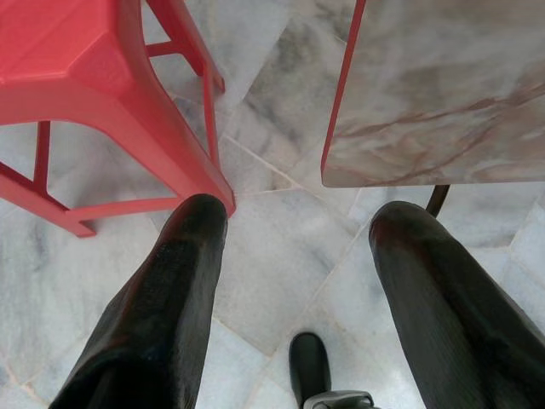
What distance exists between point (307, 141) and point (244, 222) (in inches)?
8.66

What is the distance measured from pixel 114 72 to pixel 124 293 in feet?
1.009

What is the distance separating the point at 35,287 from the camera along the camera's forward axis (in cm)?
69.3

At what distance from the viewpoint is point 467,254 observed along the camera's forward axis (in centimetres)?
7.1

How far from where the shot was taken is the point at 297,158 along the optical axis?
2.397ft

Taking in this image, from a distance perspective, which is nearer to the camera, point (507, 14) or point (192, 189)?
point (507, 14)

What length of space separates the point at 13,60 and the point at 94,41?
69 millimetres

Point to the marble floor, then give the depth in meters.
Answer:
(281, 265), 0.682 meters

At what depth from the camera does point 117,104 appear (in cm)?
33.0

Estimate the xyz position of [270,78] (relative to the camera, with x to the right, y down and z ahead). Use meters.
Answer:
(-0.009, -0.289, 0.783)

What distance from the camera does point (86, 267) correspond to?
2.292 ft

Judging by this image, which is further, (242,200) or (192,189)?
(242,200)

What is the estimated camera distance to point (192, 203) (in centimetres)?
9.8

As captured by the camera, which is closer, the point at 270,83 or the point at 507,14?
the point at 507,14

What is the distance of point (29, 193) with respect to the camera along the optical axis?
51.2 cm

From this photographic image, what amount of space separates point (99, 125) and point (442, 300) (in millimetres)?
368

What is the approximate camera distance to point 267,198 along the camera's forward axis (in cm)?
71.6

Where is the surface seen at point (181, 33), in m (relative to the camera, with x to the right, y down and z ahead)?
(-0.164, -0.304, 0.605)
